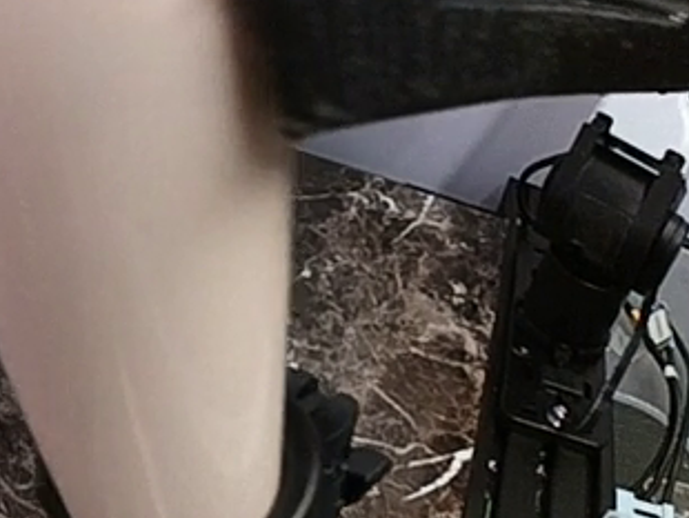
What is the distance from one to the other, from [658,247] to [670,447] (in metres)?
0.135

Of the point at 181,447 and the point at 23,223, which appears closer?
the point at 23,223

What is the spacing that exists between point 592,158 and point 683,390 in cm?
18.3

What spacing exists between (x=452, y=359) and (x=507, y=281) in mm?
109

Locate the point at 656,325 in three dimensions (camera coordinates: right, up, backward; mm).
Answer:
(225, -47, -517)

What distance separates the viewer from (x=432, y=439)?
415 mm

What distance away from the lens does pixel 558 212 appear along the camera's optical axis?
41.9 cm

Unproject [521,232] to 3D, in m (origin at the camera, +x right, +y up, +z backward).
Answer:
(0.146, 0.022, -0.618)

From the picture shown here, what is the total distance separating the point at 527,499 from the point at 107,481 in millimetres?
353

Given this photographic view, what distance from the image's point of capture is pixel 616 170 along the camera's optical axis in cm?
40.6

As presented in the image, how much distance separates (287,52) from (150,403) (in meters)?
0.038

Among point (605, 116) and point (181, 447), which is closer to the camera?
point (181, 447)

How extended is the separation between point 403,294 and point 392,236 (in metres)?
0.068

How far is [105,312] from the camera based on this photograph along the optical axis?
0.061 m

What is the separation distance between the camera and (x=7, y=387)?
14.49 inches

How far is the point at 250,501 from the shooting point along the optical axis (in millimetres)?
91

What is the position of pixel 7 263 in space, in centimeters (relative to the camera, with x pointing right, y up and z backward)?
(-2.8, 0.0, -5.9)

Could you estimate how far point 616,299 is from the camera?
452 mm

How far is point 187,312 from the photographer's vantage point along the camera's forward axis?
6.4cm

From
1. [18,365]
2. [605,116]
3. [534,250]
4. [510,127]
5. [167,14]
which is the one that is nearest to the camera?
[167,14]

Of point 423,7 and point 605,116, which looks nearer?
point 423,7

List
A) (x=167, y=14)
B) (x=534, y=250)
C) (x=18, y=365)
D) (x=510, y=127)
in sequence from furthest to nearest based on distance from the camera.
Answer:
(x=510, y=127)
(x=534, y=250)
(x=18, y=365)
(x=167, y=14)

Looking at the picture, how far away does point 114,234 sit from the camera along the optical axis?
2.18 inches
